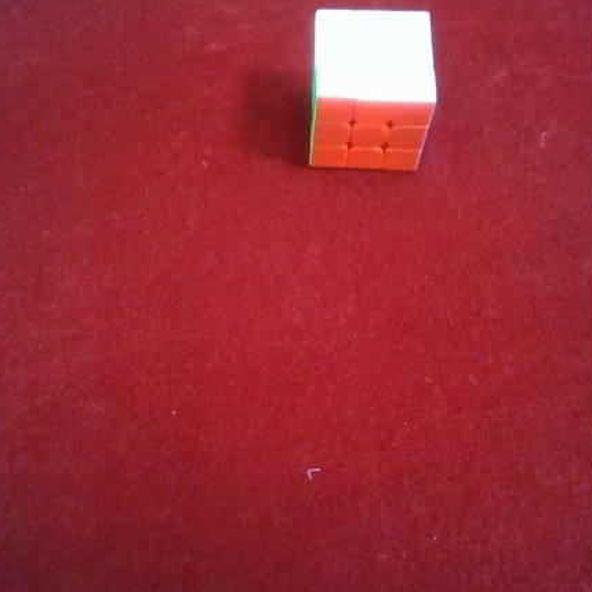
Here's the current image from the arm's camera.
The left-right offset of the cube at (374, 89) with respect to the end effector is 3.6cm right.
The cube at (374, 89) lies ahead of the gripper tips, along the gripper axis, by 28.8cm.
